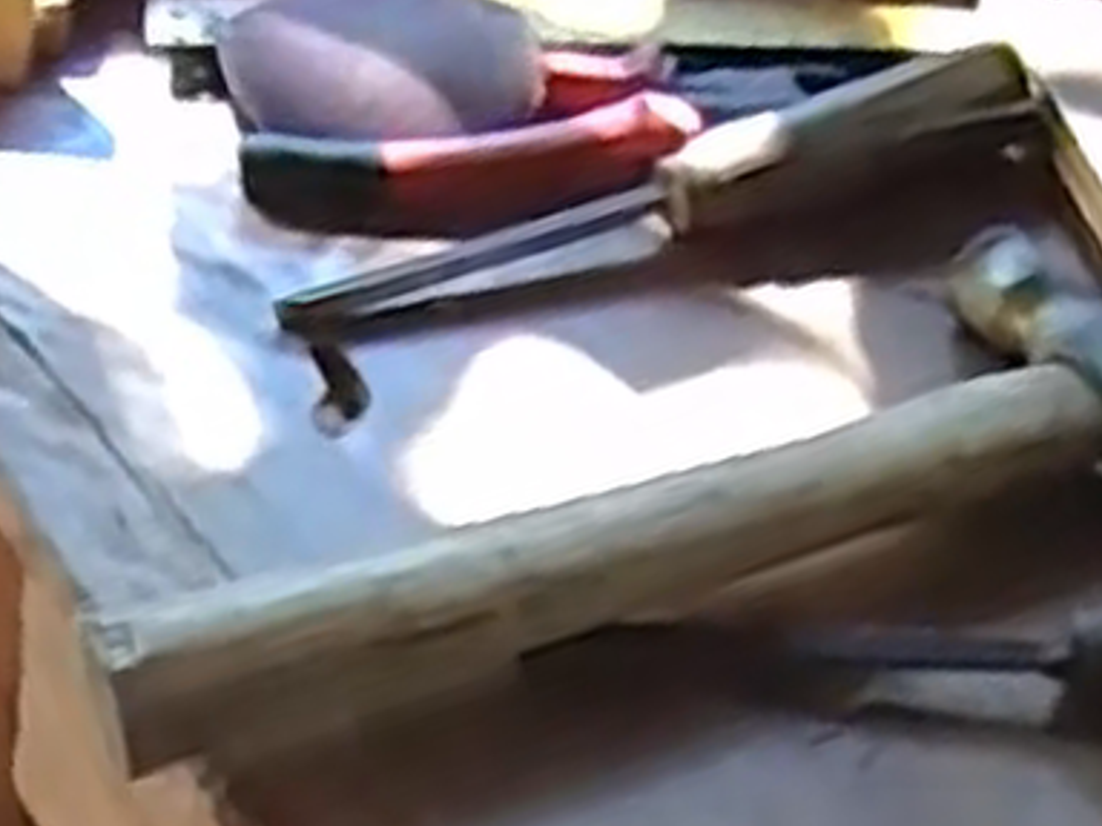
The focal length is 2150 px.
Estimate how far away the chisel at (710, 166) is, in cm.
59.7
